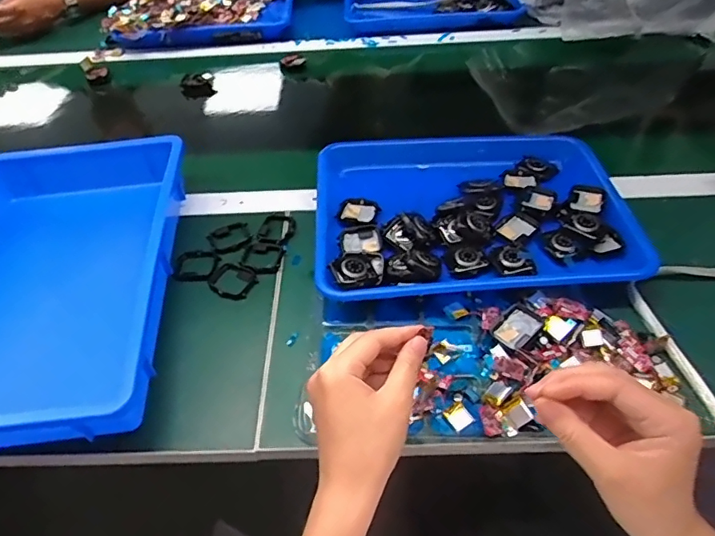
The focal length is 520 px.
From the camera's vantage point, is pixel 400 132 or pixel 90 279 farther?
pixel 400 132

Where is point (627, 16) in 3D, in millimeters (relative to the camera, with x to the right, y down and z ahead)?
(371, -346, 720)

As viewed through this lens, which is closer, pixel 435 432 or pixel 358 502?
pixel 358 502

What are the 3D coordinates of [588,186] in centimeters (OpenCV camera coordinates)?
(24.7, -8.7, 55.9)

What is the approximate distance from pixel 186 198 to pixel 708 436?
582mm

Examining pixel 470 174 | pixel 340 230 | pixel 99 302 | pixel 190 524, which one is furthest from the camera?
pixel 190 524

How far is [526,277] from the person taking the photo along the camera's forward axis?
1.616 ft

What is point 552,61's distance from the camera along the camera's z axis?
824 millimetres

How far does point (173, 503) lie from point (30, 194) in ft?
2.070

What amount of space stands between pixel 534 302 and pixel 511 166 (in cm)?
19.1

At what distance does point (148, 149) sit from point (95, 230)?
156 millimetres

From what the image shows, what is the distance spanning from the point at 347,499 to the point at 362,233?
0.286 metres

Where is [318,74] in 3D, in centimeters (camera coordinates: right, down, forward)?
(-9.6, -47.6, 128.4)

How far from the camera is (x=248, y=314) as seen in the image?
545 mm

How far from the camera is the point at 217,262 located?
563mm

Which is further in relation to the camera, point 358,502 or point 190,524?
point 190,524

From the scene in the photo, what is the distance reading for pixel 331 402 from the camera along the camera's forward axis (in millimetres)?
337

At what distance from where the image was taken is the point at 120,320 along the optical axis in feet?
2.301

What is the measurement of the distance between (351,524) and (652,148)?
0.669 m

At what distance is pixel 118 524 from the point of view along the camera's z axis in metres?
0.955

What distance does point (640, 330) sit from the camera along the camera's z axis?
477 millimetres

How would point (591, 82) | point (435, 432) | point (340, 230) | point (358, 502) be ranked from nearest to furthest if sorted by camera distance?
1. point (358, 502)
2. point (435, 432)
3. point (340, 230)
4. point (591, 82)

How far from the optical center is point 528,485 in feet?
1.690
